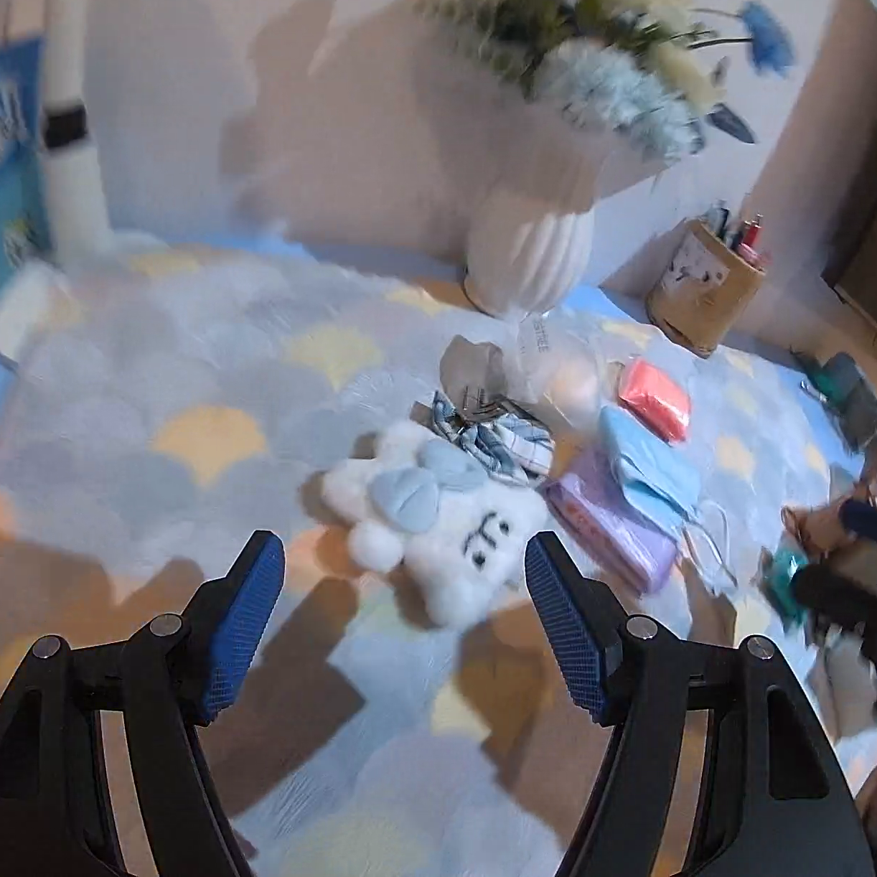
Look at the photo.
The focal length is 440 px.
Q1. If your gaze crosses the photo side to side and lands on the purple pack earlier than the white plush toy, which edge is it heading toward, left or right?
A1. Left

Q2. Splitting the image down the middle and listing items per half, on which half's list, right or left, does the purple pack not appear?
A2. Left

